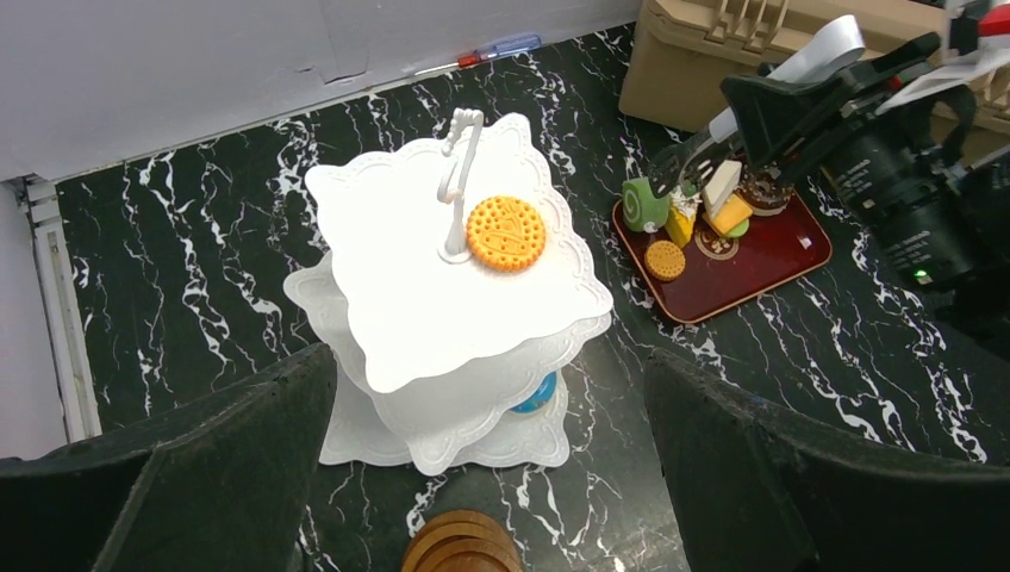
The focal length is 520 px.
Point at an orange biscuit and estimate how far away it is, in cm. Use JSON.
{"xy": [506, 231], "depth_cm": 30.8}
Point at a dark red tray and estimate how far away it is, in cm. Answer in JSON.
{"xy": [770, 261], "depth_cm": 61.7}
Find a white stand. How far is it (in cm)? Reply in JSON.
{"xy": [465, 330], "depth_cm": 28.8}
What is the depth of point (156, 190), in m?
0.588
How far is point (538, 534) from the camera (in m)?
0.494
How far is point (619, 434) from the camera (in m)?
0.534
